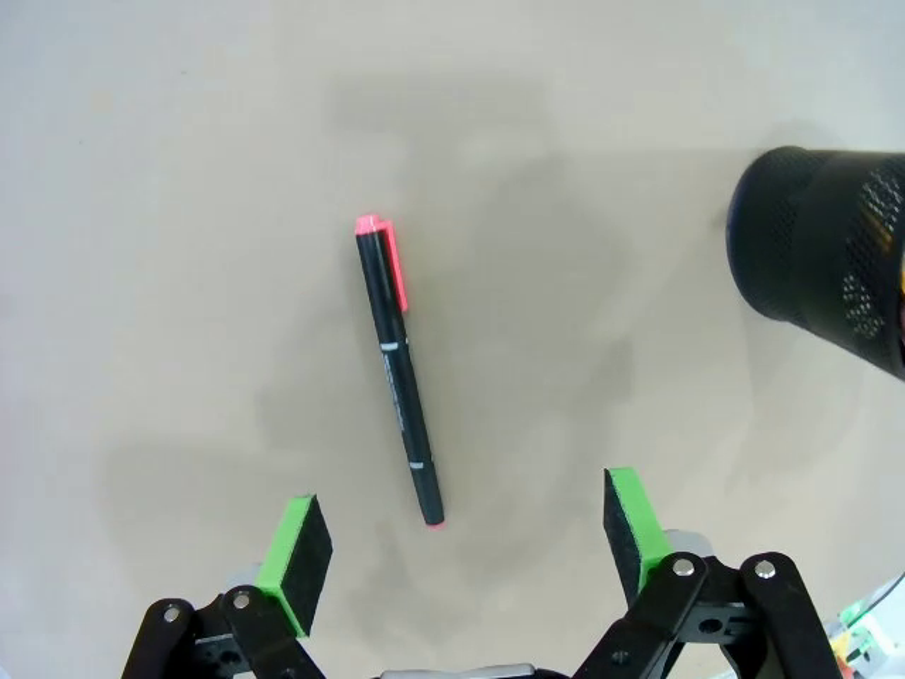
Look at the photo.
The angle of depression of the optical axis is 73°.
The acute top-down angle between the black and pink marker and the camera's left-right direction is 80°.
